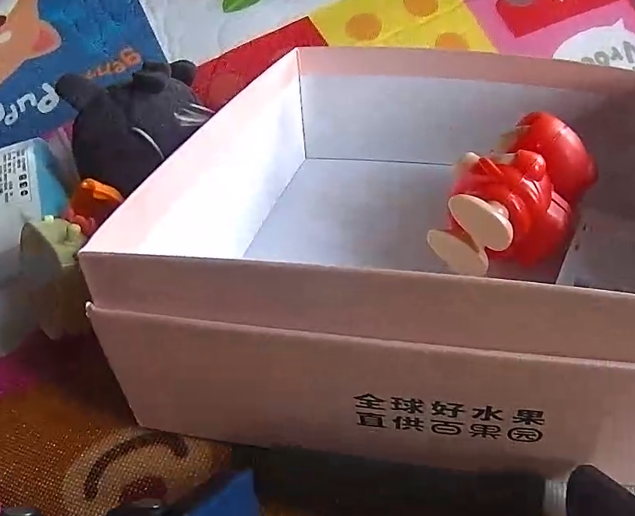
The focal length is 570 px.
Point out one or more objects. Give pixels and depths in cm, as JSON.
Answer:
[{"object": "pink open box", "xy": [560, 386], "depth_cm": 12.6}, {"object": "black cylinder", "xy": [404, 499], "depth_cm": 14.3}]

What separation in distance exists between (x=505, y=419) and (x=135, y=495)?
11.1cm

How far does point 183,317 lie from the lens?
0.477ft

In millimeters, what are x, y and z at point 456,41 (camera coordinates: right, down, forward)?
(87, -147, 362)

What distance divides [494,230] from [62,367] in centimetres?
17.4

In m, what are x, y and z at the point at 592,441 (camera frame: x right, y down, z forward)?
(0.071, 0.047, 0.134)

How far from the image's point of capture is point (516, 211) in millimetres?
207

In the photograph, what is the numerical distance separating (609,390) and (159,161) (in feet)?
0.66

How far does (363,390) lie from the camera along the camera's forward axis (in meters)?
0.14

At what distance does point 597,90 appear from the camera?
25.9 cm

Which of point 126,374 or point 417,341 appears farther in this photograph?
point 126,374

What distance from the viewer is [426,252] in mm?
242

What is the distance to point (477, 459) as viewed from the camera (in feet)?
0.49

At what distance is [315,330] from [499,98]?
195mm

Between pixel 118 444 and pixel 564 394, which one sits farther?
pixel 118 444

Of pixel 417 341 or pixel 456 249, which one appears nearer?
pixel 417 341

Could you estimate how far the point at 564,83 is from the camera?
0.26m

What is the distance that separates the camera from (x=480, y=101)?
282mm
